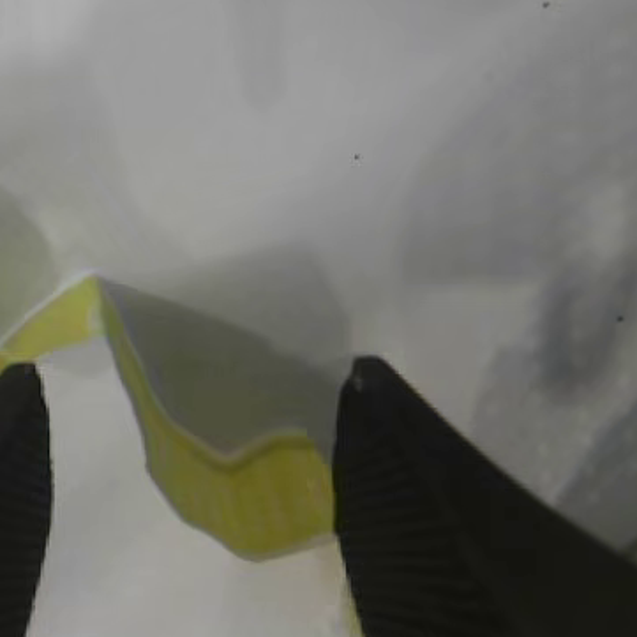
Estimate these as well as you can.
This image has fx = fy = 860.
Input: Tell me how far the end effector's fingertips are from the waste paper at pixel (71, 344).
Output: Roughly 5.0 centimeters.
